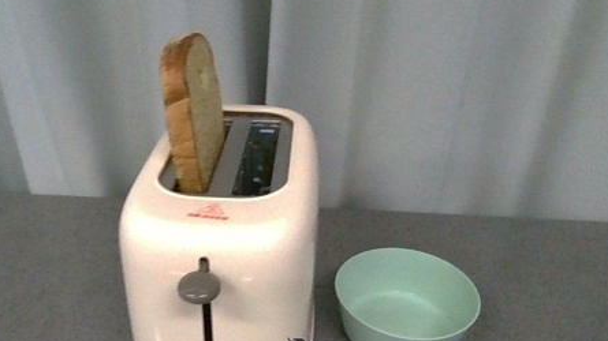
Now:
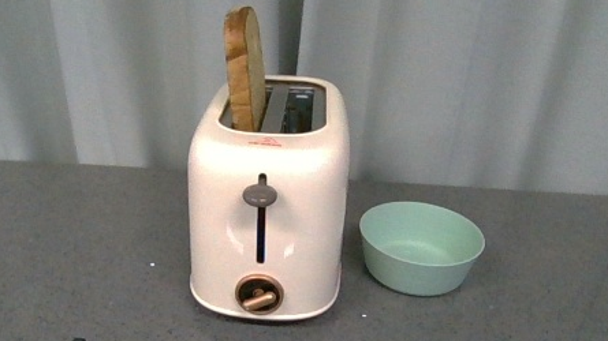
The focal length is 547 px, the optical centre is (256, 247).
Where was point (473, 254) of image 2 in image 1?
[465, 322]
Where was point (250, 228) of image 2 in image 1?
[195, 316]
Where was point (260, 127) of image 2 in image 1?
[209, 182]
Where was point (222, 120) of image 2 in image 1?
[162, 179]
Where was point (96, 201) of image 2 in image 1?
[44, 241]
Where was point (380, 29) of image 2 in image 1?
[360, 43]
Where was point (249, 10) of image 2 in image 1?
[194, 38]
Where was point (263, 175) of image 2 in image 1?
[204, 259]
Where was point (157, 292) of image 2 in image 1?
out of view
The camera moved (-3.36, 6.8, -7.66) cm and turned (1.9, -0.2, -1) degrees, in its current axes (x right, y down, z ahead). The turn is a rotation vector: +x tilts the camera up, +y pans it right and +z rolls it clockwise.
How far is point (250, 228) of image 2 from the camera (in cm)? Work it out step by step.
Match in image 1: (195, 316)
Lens distortion: small
Without the rotation = (195, 316) rotated by (-1.9, 0.2, 1) degrees = (195, 333)
Shift in y = 333 − 228 = 105 px
Pixels from centre = 333 − 247 = 86 px
Depth = (focal length × move down − pixels from centre × move ahead) ÷ shift = (547 × 6.8 − 86 × (-7.66)) ÷ 105 = (3719.6 − (-658.76)) ÷ 105 = 4378.36 ÷ 105 = 41.7 cm
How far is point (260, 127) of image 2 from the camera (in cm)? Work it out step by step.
Match in image 1: (209, 182)
Lens distortion: small
Without the rotation = (209, 182) rotated by (-1.9, 0.2, 1) degrees = (212, 200)
Shift in y = 200 − 127 = 73 px
Pixels from centre = 200 − 247 = -47 px
Depth = (focal length × move down − pixels from centre × move ahead) ÷ shift = (547 × 6.8 − (-47) × (-7.66)) ÷ 73 = (3719.6 − 360.02) ÷ 73 = 3359.58 ÷ 73 = 46.0 cm
